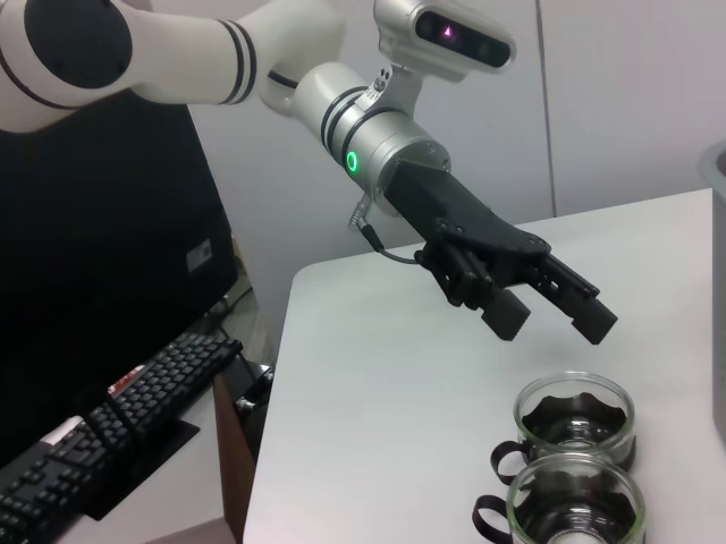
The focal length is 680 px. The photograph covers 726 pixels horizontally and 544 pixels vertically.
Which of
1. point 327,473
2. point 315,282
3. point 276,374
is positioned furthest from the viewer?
point 315,282

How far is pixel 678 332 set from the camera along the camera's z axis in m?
0.56

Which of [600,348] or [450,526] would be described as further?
[600,348]

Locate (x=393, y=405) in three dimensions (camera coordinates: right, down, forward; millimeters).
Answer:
(19, 105, 561)

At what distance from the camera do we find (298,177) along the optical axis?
2.790 feet

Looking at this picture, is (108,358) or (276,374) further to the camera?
(108,358)

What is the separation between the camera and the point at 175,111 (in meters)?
0.88

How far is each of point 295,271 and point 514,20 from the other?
413 millimetres

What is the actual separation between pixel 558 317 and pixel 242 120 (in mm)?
445

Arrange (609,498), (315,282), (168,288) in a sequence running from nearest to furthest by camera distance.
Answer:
1. (609,498)
2. (315,282)
3. (168,288)

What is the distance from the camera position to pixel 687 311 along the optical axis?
0.57 m

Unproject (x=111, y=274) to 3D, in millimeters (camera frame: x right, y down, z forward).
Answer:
(-311, -2, 833)

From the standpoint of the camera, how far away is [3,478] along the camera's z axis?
82.8 centimetres

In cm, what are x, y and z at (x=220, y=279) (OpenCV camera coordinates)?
(-21.7, 0.4, 99.9)

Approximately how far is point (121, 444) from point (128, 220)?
0.27 m

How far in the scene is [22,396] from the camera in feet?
2.47

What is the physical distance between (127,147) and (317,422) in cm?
44.9

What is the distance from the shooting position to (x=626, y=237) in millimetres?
696

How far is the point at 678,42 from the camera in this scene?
725 millimetres

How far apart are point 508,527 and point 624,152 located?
508 millimetres

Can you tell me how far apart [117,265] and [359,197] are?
306 millimetres

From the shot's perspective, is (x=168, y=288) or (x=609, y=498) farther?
(x=168, y=288)

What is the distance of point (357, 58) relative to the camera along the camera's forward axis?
76.5 centimetres
